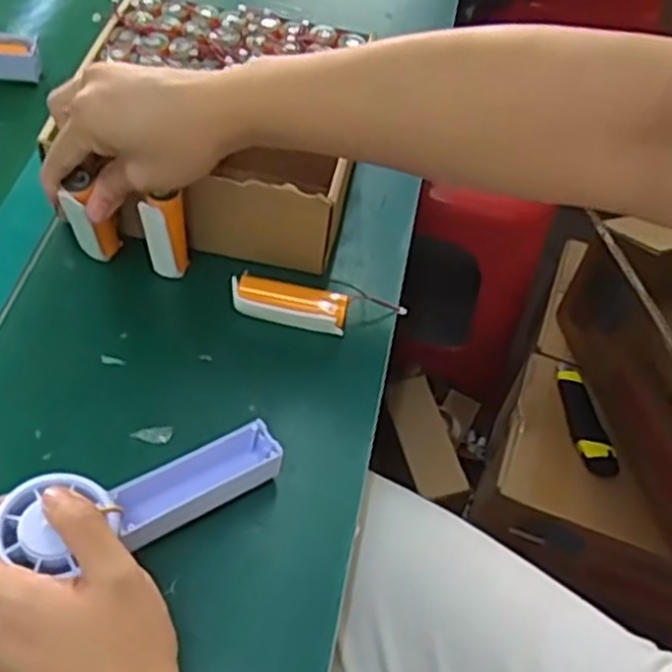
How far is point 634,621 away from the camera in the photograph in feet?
3.283

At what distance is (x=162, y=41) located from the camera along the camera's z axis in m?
0.555

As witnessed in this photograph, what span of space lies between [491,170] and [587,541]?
2.042ft

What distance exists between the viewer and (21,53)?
24.49 inches

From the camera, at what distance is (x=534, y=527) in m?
0.933

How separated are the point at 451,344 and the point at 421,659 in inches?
32.73

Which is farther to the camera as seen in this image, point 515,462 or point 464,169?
point 515,462

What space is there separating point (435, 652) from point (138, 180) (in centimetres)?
34.5

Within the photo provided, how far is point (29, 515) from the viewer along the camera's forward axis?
35.5cm

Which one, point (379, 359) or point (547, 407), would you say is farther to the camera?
point (547, 407)

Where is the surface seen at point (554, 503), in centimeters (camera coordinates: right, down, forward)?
(24.7, 19.0, 90.6)

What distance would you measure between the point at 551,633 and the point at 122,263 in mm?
387

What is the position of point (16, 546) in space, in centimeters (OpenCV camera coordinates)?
(-14.5, 9.5, 34.9)

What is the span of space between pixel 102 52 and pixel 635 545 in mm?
736

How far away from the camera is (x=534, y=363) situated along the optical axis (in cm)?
101.5

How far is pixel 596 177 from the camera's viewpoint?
400 mm

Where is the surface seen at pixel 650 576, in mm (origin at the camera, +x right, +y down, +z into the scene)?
(369, 283, 945)

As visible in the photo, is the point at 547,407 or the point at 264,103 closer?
the point at 264,103

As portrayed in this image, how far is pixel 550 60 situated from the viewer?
377 mm

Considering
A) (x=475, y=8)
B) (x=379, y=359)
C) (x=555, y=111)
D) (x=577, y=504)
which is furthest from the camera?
(x=475, y=8)

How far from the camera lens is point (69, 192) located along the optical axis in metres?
0.463

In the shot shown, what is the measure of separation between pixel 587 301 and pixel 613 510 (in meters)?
0.263

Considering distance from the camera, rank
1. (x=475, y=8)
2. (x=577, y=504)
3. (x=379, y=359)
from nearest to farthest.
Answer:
(x=379, y=359) → (x=577, y=504) → (x=475, y=8)
